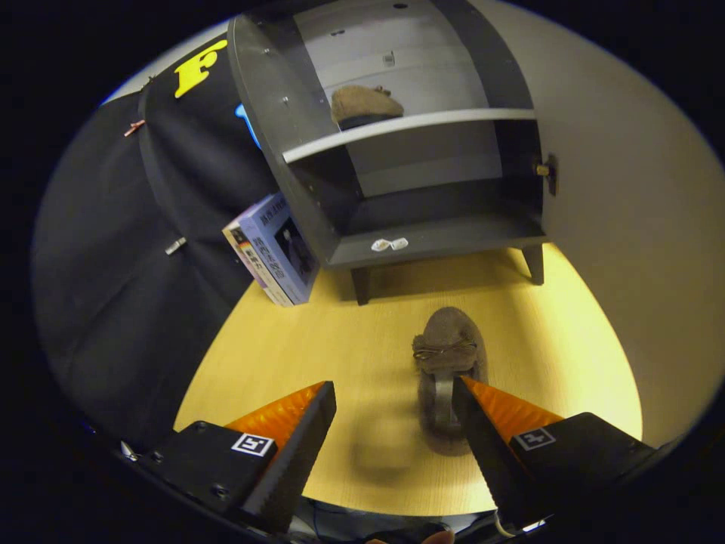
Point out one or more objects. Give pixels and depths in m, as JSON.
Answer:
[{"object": "floor", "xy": [356, 353], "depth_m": 0.402}]

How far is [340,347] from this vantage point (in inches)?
16.70

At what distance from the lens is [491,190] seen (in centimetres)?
43.9

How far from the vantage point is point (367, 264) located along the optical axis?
1.247ft

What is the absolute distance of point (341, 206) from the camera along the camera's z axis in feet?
1.548

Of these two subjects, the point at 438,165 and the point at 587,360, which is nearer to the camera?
the point at 587,360

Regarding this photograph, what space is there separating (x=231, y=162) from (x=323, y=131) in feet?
1.468

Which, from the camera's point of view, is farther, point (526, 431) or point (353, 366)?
point (353, 366)

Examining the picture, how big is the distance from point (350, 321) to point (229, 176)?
2.273ft

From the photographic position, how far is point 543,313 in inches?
12.90

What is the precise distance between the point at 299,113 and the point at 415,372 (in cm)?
53.6

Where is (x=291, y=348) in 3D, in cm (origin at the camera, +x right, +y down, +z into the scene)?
(-14.8, 17.4, 46.5)

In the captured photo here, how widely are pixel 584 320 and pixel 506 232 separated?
22.6 cm

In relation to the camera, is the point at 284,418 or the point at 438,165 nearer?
the point at 284,418

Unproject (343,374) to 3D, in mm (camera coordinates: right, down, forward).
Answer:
(-36, 192, 376)

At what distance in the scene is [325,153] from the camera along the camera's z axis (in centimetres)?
41.9

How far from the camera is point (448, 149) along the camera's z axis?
1.543 ft

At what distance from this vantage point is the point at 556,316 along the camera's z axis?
312 millimetres
